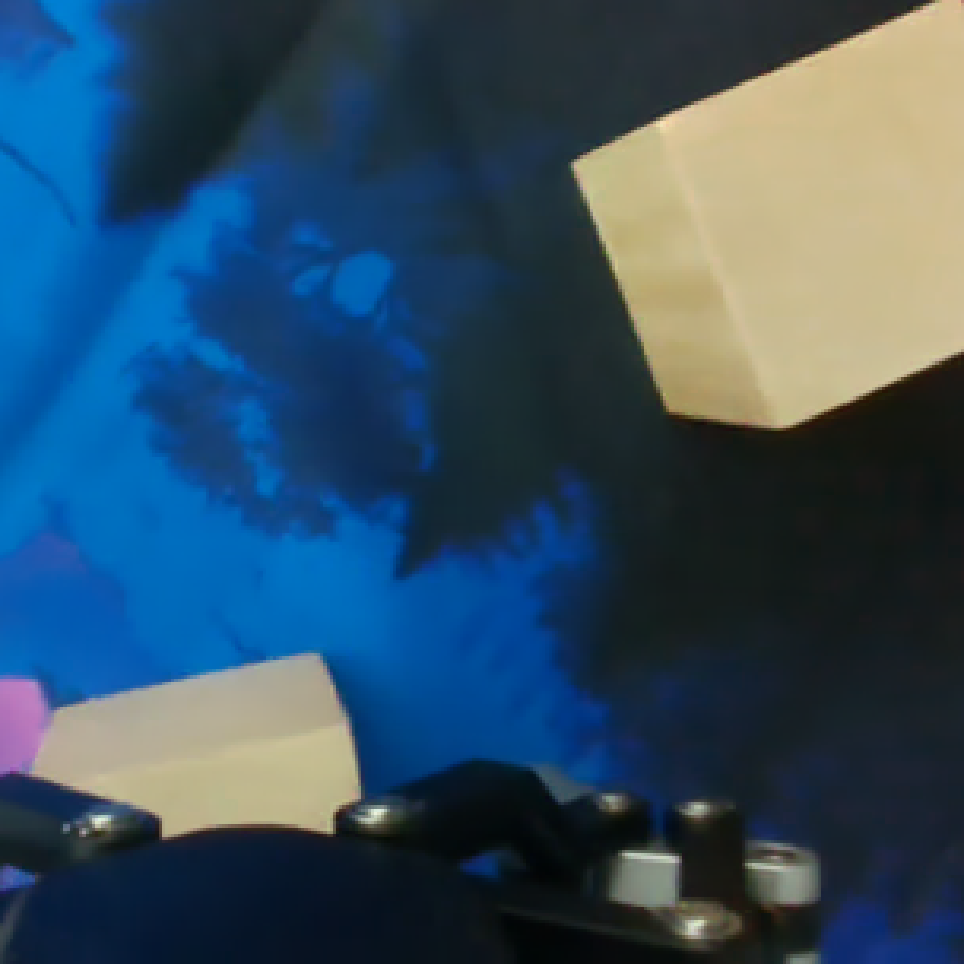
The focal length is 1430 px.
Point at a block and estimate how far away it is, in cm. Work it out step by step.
Pixel: (816, 207)
Opposite edges: (761, 76), (890, 383)
Span in the image = sqrt((890 - 761)^2 + (383 - 76)^2) = 333 px
Actual span: about 5.8 cm
Depth = focal length * actual span / span in the image = 1430 * 5.8 / 333 = 24.9 cm
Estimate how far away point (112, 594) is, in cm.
30.5
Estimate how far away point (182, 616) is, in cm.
30.6
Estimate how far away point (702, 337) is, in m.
0.270
